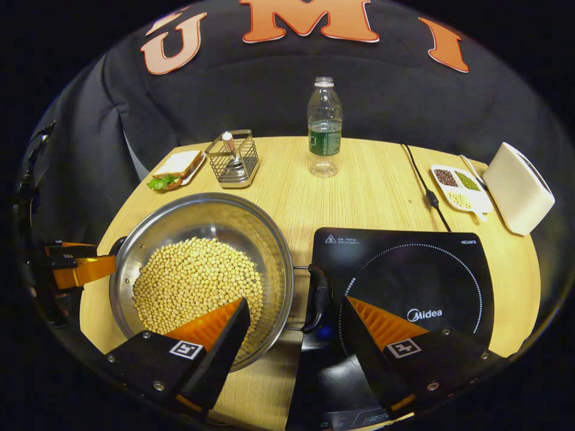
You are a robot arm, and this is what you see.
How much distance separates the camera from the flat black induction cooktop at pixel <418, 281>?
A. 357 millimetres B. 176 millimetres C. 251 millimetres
B.
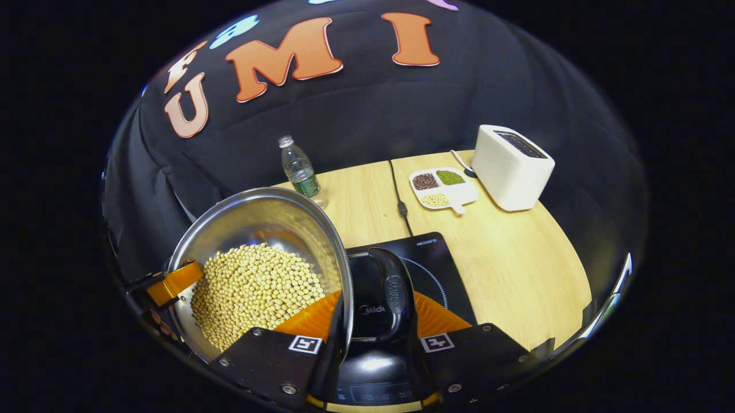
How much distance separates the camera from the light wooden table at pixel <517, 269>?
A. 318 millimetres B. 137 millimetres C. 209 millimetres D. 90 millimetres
C.
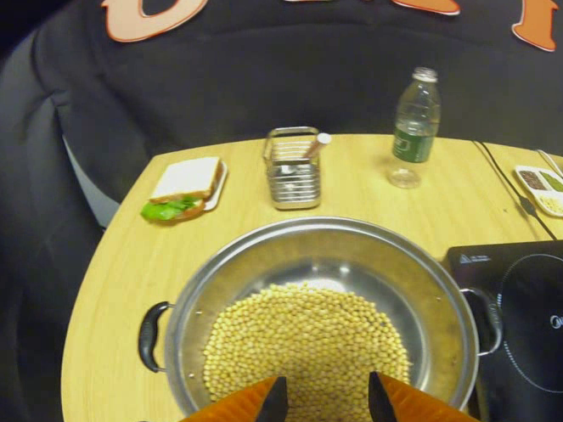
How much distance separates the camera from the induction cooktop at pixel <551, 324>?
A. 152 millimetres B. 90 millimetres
A.
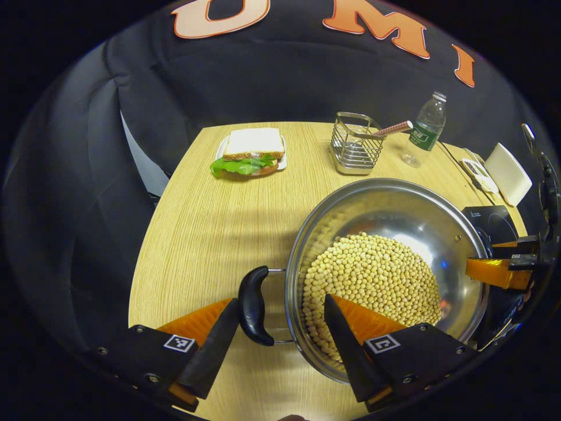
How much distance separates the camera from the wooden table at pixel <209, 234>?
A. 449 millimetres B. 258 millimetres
B.
